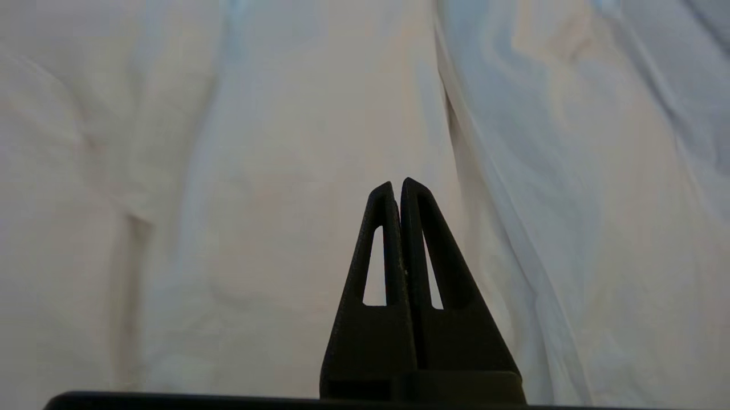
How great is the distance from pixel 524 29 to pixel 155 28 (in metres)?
0.372

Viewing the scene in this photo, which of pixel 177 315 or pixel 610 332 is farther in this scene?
pixel 610 332

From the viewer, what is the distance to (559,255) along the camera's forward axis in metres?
0.319

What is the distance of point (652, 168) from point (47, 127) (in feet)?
1.790

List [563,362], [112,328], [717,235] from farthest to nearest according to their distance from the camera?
[717,235]
[563,362]
[112,328]

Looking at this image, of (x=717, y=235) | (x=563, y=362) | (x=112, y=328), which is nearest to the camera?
(x=112, y=328)

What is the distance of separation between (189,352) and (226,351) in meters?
0.021

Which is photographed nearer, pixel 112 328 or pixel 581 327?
pixel 112 328

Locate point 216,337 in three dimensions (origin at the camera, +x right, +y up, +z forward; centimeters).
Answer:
(-9.2, -8.0, 22.7)

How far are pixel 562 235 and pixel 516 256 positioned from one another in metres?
0.044

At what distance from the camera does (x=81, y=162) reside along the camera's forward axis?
24.2 centimetres

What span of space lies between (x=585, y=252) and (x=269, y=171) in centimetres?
27.6

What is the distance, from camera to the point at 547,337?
30.3cm

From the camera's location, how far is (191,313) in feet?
0.743

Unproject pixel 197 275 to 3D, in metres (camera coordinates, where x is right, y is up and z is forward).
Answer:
(-0.108, -0.043, 0.235)

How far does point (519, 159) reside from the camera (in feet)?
1.154

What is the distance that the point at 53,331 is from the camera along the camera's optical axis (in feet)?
0.635

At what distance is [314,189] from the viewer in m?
0.285

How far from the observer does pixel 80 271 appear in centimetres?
21.4

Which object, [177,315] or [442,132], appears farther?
[442,132]

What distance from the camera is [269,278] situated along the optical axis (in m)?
0.248

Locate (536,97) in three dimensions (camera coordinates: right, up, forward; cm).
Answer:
(17.4, 11.2, 37.3)

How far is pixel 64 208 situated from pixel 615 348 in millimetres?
416
